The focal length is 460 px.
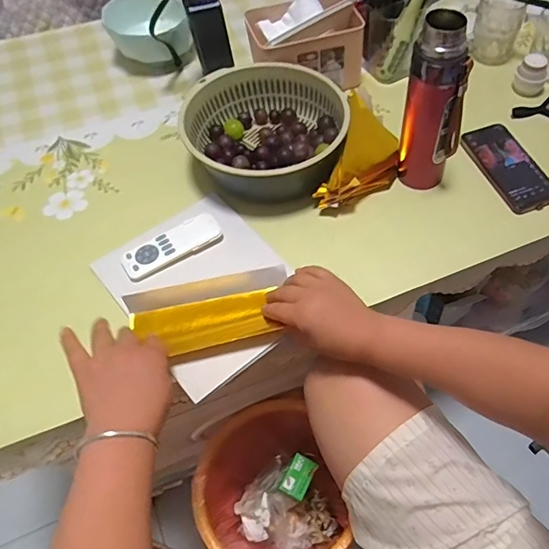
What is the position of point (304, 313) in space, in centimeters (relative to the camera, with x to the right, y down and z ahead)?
(3.4, 4.2, 48.2)

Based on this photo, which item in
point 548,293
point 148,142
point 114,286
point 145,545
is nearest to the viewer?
point 145,545

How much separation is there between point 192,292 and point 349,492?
30.1 centimetres

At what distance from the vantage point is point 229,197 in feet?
2.25

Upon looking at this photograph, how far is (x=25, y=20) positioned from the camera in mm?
1343

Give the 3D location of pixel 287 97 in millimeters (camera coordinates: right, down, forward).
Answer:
(28, -272, 756)

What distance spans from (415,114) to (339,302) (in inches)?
10.60

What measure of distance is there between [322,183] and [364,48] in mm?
316

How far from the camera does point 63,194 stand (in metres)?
0.73

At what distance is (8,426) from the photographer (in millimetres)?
543

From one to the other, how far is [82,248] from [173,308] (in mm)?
186

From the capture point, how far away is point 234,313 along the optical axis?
1.875ft

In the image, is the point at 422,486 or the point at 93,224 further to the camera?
the point at 93,224

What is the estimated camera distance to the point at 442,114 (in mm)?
554

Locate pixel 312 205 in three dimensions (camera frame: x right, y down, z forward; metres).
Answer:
(0.058, -0.094, 0.654)

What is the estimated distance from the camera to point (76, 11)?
4.425 ft

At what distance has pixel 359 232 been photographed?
2.112ft

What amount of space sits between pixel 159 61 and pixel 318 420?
0.66 meters

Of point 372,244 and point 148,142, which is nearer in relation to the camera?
point 372,244

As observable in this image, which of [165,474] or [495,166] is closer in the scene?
[495,166]

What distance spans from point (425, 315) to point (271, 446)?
1.195 ft

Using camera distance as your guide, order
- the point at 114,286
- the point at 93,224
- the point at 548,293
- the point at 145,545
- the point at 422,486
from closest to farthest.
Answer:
the point at 145,545, the point at 422,486, the point at 114,286, the point at 93,224, the point at 548,293

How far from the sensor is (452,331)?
427 millimetres
